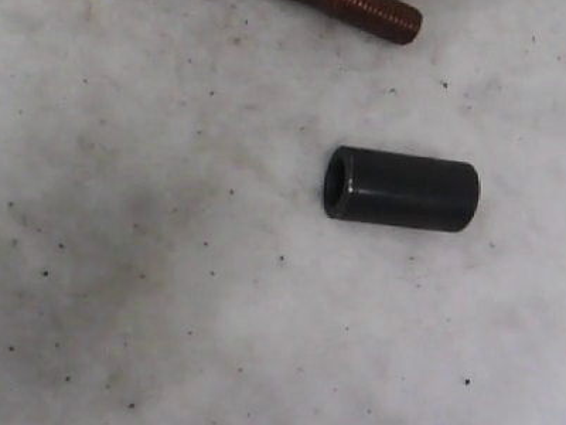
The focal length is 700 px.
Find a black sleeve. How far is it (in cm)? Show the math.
Position in the image: (402, 189)
Edge pixels: (324, 180), (478, 200)
Span in the image = √((478 − 324)² + (200 − 180)²) = 155 px
True span ≈ 3.7 cm
Depth = focal length × true span / span in the image = 700 × 3.7 / 155 = 16.7 cm
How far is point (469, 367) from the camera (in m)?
0.180
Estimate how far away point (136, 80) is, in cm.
16.8
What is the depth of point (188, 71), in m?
0.171
